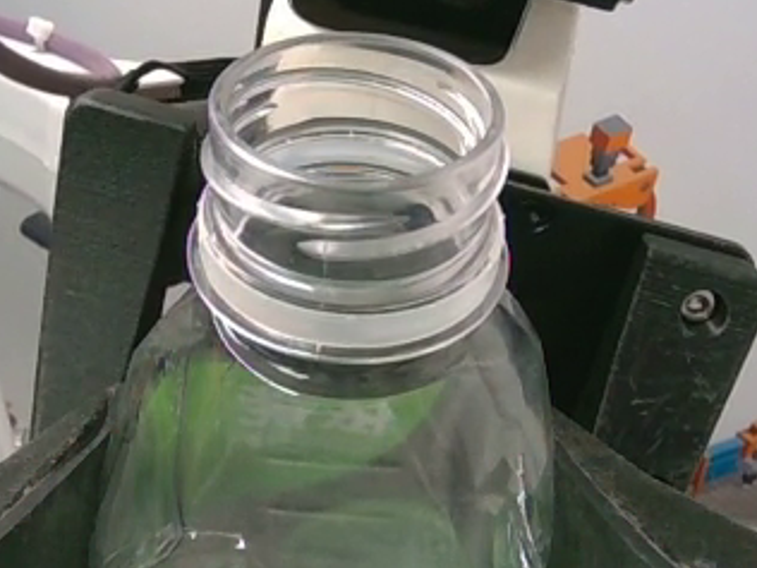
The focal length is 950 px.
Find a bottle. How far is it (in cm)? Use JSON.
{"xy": [322, 550], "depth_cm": 10.5}
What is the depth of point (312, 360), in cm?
10.2
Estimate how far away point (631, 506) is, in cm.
9.8
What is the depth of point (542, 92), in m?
0.178
